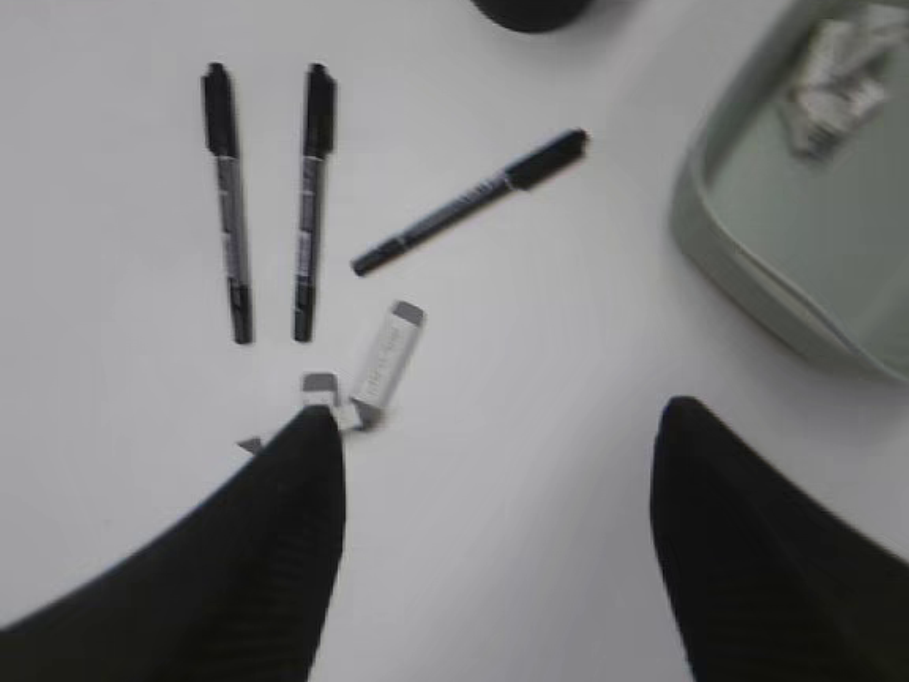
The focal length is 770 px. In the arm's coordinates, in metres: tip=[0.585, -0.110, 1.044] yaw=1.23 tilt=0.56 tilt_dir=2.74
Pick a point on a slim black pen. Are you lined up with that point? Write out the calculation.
Slim black pen: at (321, 89)
Where the gripper would land: (471, 423)
Offset right in the image ≈ -0.075 m
Offset up in the image ≈ 0.169 m
Image right, in the arm's axes = (cos(yaw), sin(yaw)) = (cos(1.23), sin(1.23)) = (0.334, 0.942)
Image up, in the arm's axes = (-sin(yaw), cos(yaw)) = (-0.942, 0.334)
Move = offset right · image right + offset up · image up = -0.075 · (0.334, 0.942) + 0.169 · (-0.942, 0.334) = (-0.184, -0.014) m
New position = tip + move = (0.585, -0.110) + (-0.184, -0.014) = (0.401, -0.124) m
Distance to move = √((-0.184)² + (-0.014)²) = 0.185 m
Lined up (within 0.02 m)? 0.185 ≥ 0.02, so no
